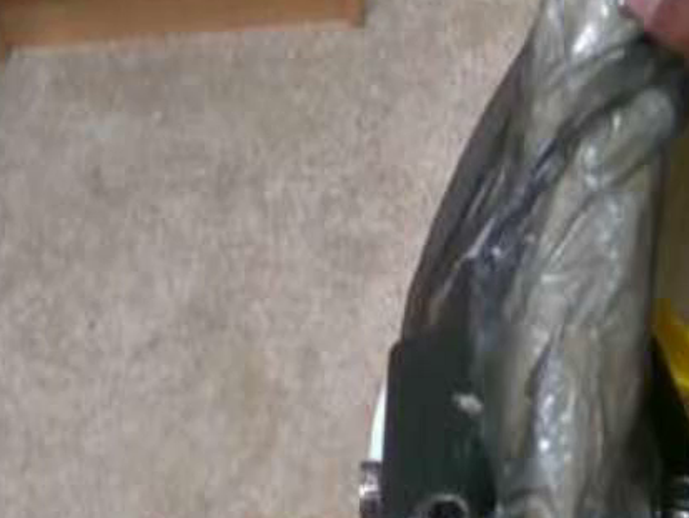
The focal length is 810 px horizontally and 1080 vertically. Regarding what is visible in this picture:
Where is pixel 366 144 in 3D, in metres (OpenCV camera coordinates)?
(0.022, -0.079, 0.774)

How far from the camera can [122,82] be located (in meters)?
0.859

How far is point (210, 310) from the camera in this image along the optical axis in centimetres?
67.4

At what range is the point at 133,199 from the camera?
0.757 meters

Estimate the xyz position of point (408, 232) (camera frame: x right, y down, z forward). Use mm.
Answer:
(56, -16, 706)

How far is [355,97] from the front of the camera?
32.13 inches

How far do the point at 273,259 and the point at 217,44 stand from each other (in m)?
0.261

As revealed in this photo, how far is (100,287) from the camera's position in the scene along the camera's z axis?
2.294ft

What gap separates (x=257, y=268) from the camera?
0.695m

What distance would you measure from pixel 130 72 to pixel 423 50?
0.986 feet

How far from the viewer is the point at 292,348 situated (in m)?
0.643

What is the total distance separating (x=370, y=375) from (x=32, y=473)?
24.8cm

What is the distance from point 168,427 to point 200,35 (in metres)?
0.393

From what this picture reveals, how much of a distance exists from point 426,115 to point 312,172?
0.395 ft

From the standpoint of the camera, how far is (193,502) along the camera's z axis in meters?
0.573

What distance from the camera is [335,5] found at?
88.7 cm

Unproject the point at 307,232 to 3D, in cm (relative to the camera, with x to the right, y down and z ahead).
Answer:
(-3.1, -1.6, 71.6)
